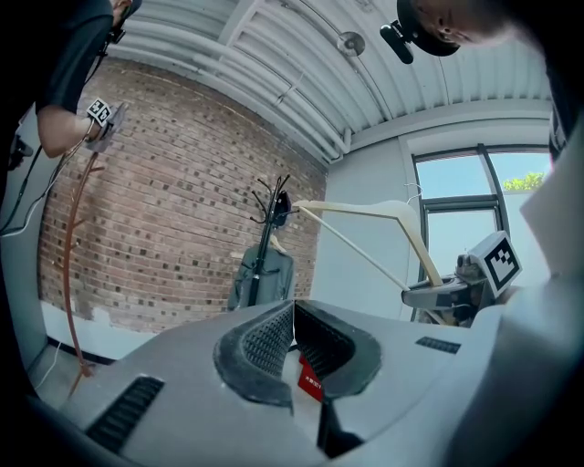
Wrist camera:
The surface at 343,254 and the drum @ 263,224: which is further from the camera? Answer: not found
Where in the image do you see a coat rack, and how far from the camera (in inches)? Answer: 268,233, 38 inches
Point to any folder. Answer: no folder in view
